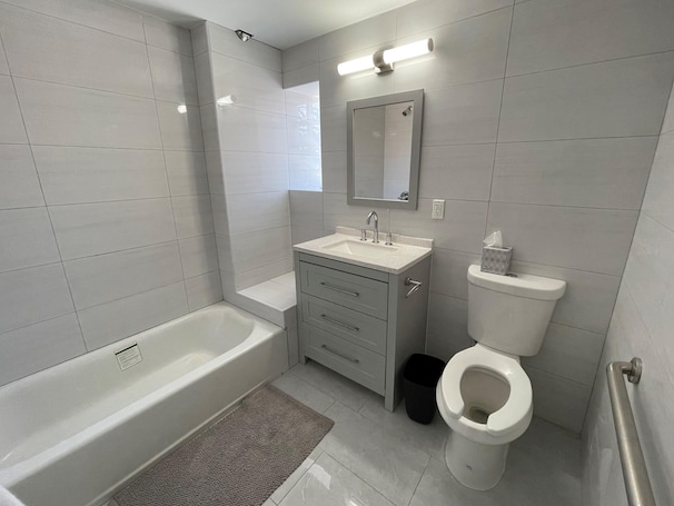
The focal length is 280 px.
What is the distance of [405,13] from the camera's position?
154 cm

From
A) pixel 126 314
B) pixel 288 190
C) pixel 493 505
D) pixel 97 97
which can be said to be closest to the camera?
pixel 493 505

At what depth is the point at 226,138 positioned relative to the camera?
1928 millimetres

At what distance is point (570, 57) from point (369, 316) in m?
1.49

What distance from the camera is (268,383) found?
6.29 feet

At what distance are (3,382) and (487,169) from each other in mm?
2707

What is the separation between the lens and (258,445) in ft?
4.94

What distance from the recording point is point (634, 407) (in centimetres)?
81

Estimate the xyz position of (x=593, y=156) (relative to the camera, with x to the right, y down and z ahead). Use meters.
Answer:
(1.11, -0.42, 1.20)

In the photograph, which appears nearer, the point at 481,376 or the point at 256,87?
the point at 481,376

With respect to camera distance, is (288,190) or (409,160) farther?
(288,190)

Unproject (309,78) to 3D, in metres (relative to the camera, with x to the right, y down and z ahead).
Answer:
(-0.19, -1.25, 2.02)

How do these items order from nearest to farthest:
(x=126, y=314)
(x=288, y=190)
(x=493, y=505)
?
(x=493, y=505), (x=126, y=314), (x=288, y=190)

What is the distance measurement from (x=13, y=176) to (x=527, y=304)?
98.8 inches

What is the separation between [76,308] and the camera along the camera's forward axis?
1.66 m

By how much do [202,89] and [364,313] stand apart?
1.79 m

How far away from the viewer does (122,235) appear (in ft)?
5.78

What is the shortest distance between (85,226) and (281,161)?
1.33 meters

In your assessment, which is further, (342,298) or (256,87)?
(256,87)

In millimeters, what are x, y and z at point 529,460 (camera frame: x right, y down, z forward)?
(945, 1015, 1394)

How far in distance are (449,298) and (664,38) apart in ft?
4.56

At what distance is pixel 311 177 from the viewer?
2.46 metres

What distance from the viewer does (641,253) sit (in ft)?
3.43
